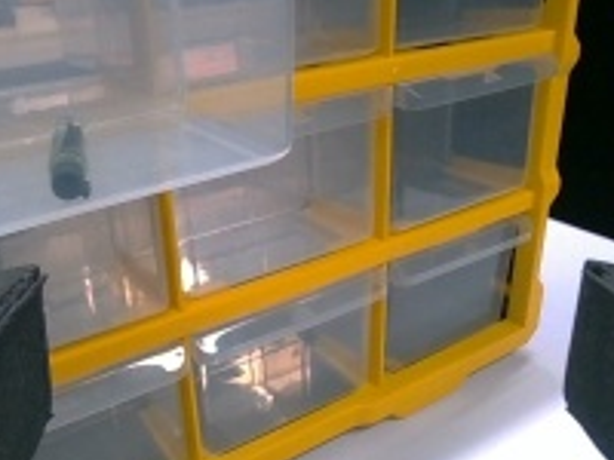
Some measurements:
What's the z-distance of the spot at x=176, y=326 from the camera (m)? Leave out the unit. 0.29
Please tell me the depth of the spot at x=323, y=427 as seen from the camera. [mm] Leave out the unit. 370
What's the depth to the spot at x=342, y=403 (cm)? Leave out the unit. 38
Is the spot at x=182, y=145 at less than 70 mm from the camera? No
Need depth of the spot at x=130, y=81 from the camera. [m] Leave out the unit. 0.16
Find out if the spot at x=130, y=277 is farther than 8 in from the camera Yes
